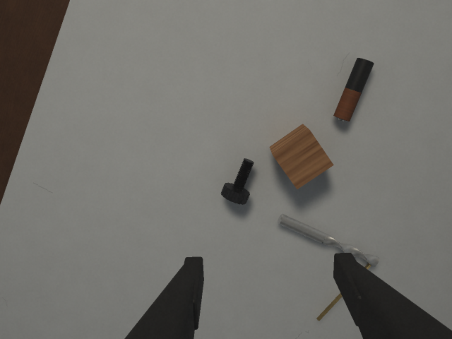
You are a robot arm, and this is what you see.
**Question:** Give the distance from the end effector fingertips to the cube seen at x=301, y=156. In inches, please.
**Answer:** Estimated at 7.6 inches.

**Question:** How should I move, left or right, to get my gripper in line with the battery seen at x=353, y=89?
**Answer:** I'd say right.

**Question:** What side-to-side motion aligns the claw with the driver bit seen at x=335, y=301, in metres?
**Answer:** Should be 0.088 metres to the right.

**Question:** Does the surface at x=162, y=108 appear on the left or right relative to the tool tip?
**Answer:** The surface at x=162, y=108? left.

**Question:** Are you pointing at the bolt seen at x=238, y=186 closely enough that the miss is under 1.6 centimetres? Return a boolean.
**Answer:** false

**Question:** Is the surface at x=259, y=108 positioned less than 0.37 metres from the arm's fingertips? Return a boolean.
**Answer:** true

